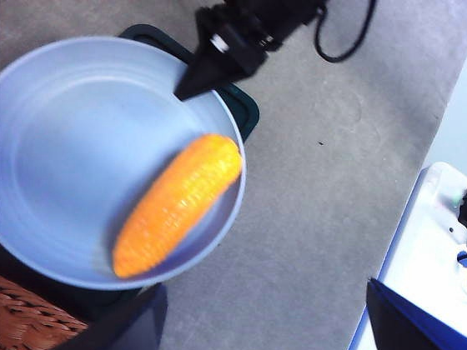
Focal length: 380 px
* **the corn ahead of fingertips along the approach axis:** 0.172 m.
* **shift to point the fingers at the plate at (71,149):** 0.158 m to the left, then 0.003 m up.
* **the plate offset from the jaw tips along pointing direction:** 0.194 m.
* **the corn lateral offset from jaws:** 0.072 m to the left.
